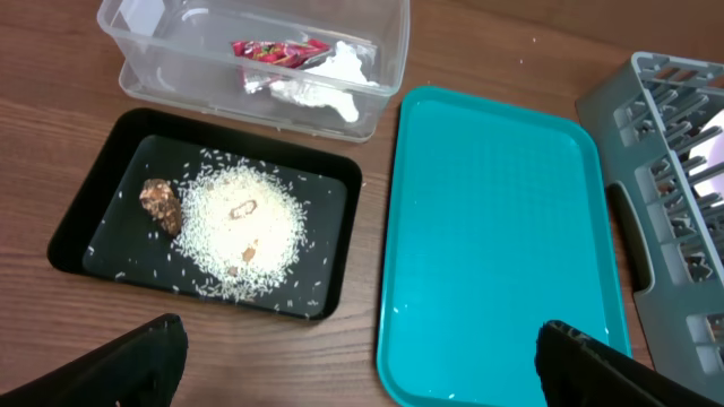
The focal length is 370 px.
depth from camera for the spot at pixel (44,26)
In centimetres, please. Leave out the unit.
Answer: 45.6
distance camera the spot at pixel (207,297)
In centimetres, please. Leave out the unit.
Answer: 36.8
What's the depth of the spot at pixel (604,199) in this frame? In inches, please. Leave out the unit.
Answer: 20.1
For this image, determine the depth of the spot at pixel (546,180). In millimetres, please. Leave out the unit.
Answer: 521
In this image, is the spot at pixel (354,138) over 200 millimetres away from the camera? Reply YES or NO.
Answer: YES.
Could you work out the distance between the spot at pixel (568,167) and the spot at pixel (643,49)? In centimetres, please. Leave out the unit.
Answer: 36.3
